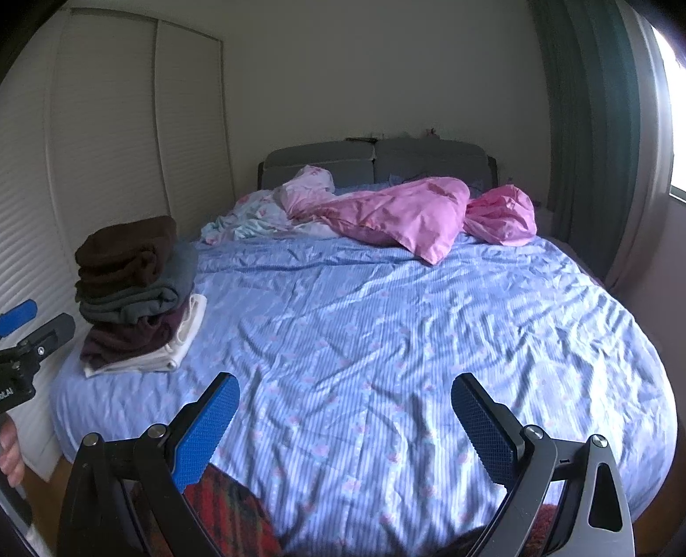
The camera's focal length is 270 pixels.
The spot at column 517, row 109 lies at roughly 161 cm from the camera.
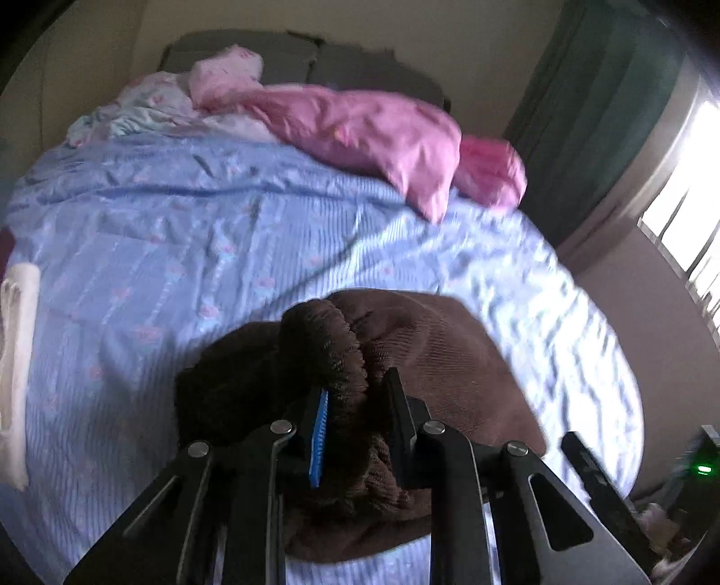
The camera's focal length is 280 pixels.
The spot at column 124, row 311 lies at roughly 20 cm from the camera.
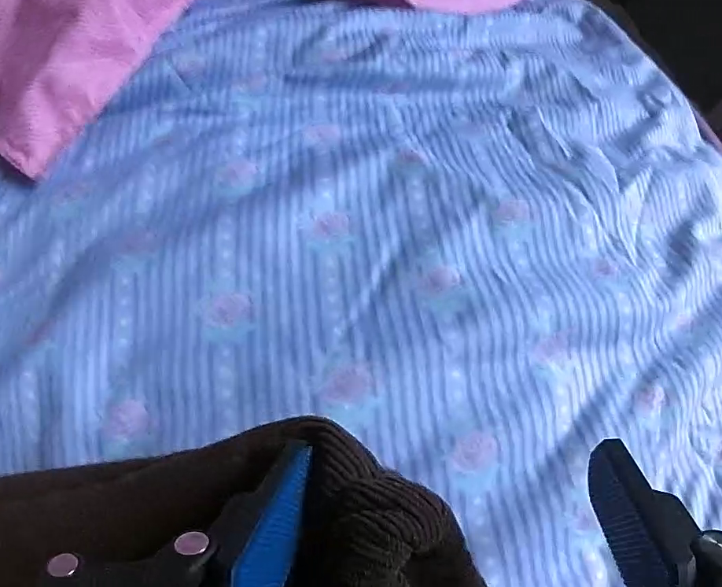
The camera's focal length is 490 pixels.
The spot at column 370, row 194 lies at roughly 26 cm from the camera.
